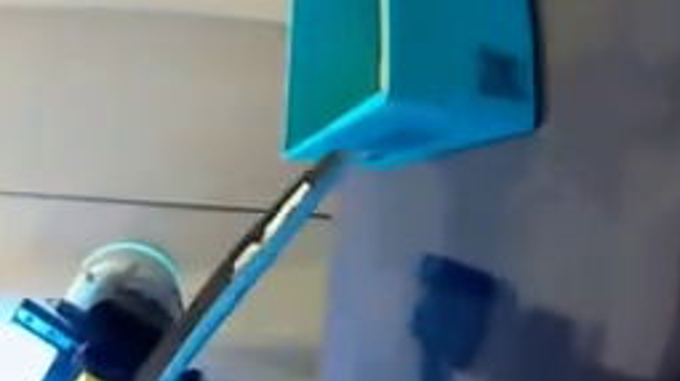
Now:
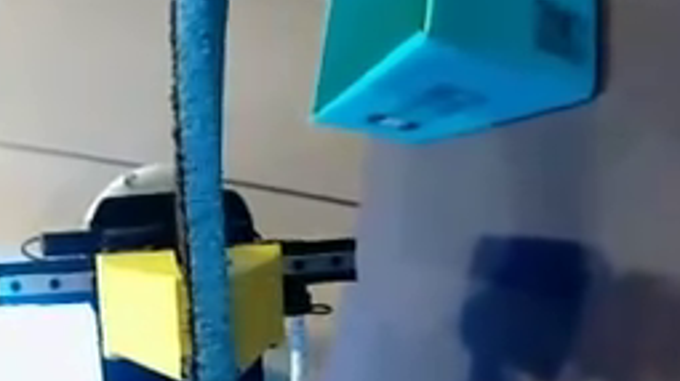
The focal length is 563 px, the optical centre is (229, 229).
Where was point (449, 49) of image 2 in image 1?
[405, 105]
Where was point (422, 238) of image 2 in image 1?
[393, 255]
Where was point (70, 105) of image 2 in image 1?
[39, 147]
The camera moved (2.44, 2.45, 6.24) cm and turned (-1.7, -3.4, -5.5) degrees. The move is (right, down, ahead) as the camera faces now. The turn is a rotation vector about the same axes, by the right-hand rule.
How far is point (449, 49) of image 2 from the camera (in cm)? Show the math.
In image 1: (405, 105)
Lens distortion: too large to triangulate
Estimated depth: about 32.8 cm
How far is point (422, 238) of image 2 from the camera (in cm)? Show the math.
In image 1: (393, 255)
Lens distortion: too large to triangulate
Estimated depth: about 63.0 cm
